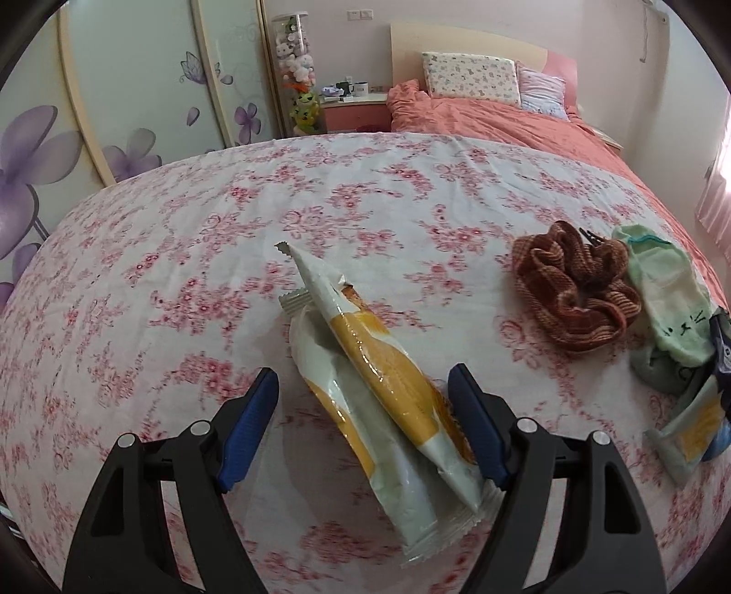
pixel (368, 240) camera range (cm) = 18.3
pixel (591, 294) z distance from camera (cm) = 12.6
camera range to pixel (143, 259) (cm) = 19.5
pixel (285, 215) depth (cm) = 20.9
pixel (273, 150) depth (from camera) (cm) = 30.8
measured distance pixel (368, 240) to pixel (143, 259) (cm) = 20.2
pixel (257, 394) range from camera (cm) = 9.4
pixel (144, 309) distance from lens (cm) = 15.8
